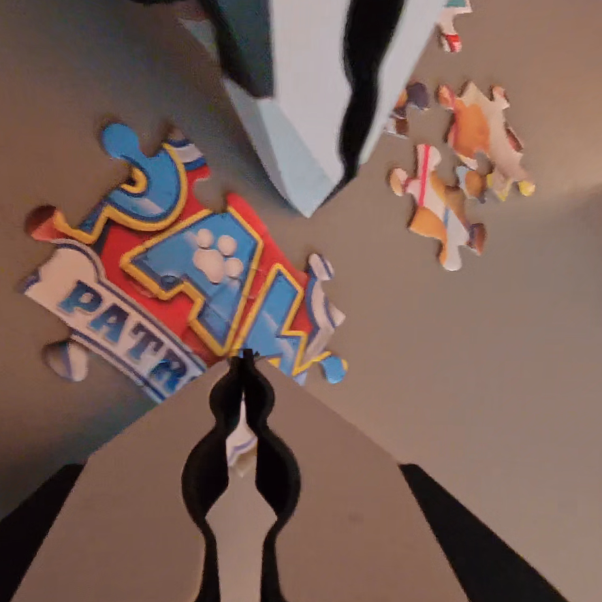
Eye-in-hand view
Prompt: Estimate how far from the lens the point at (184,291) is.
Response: Roughly 15.6 centimetres.

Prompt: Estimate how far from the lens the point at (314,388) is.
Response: Roughly 17.4 centimetres.

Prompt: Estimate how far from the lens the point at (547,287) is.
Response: Roughly 25.4 centimetres.

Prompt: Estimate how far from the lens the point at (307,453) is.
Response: Roughly 9.4 centimetres.

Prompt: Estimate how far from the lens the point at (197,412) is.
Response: Roughly 10.4 centimetres.

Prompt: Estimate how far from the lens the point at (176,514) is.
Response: Roughly 7.7 centimetres.

